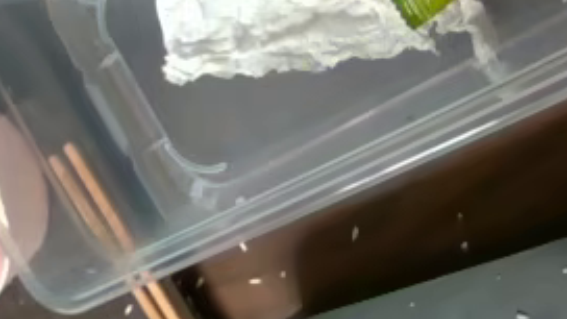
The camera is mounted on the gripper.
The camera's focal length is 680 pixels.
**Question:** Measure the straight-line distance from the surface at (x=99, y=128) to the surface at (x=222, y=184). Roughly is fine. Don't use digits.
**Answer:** three inches

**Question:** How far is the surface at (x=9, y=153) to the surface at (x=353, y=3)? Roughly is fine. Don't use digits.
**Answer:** five inches

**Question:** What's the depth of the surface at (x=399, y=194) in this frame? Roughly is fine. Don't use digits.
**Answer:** eleven inches

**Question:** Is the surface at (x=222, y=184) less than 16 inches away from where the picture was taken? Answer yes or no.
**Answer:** yes

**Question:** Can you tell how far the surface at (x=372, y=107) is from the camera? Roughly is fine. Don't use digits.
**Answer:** eleven inches

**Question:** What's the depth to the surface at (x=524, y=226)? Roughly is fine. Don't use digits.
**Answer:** eleven inches

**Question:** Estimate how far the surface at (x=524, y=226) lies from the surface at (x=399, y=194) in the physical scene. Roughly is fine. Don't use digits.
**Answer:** two inches

